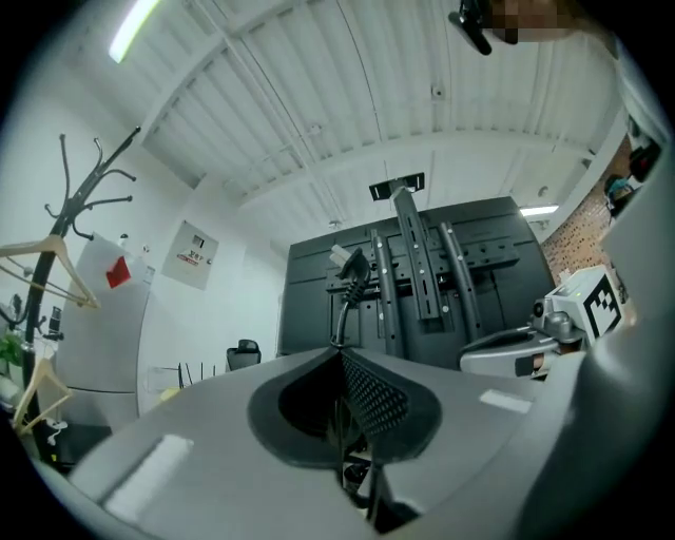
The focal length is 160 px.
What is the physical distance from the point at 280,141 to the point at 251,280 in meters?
1.746

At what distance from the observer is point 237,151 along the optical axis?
1.358 metres

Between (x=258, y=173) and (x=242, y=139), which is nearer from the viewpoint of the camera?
(x=242, y=139)

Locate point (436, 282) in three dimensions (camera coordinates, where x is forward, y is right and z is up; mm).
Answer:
(428, 297, -33)

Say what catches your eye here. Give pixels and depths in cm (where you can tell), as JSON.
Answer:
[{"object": "black metal screen stand", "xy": [422, 269], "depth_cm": 45.9}, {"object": "thin black cable", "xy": [353, 289]}]

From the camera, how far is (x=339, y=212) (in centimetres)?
232.1

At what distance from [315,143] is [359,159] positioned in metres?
0.486

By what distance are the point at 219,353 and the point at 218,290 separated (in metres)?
0.700

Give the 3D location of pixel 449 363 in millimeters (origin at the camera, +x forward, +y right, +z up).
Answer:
(363, 327, -265)

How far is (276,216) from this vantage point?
2.377 meters

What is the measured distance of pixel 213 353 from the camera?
1324 mm

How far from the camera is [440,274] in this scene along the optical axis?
1.435 ft

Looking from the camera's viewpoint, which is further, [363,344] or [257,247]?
[257,247]

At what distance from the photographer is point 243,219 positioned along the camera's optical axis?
2022mm

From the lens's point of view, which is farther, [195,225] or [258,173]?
[258,173]

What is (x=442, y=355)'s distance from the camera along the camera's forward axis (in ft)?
1.250

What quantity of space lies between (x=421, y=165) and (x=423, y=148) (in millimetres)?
369

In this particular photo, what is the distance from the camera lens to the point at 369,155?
1346 mm
